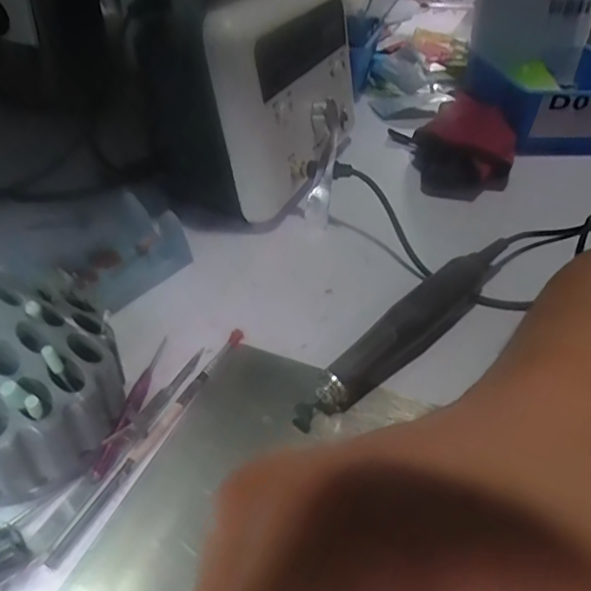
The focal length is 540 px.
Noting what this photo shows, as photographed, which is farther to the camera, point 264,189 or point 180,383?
point 264,189

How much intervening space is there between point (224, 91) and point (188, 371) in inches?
7.65

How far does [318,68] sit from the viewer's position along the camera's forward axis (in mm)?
480

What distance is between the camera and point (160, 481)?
25.6 cm

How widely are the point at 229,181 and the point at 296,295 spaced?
10.8 cm

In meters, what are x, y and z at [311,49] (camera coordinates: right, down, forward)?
(0.014, -0.211, 0.466)

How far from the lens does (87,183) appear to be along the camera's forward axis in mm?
458

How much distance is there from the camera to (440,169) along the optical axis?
1.704 feet

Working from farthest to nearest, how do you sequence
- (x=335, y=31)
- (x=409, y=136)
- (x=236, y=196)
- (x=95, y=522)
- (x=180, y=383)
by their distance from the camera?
1. (x=409, y=136)
2. (x=335, y=31)
3. (x=236, y=196)
4. (x=180, y=383)
5. (x=95, y=522)

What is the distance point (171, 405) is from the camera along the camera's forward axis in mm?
291

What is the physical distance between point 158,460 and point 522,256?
12.15 inches

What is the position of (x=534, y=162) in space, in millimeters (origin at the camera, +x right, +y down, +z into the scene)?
(256, -143, 579)

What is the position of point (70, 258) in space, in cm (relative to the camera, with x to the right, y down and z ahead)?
(-15.9, -2.6, 38.4)

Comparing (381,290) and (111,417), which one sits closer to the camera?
(111,417)

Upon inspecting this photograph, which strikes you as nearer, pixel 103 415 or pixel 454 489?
pixel 454 489

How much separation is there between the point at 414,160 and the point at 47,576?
0.47m

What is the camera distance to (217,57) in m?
0.36

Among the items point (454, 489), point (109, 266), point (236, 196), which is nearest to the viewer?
point (454, 489)

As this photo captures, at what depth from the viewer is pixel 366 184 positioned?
1.377ft

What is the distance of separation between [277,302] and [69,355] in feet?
0.51

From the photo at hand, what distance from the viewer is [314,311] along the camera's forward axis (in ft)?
1.20

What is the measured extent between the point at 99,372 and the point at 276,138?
241mm

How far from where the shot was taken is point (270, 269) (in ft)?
1.30
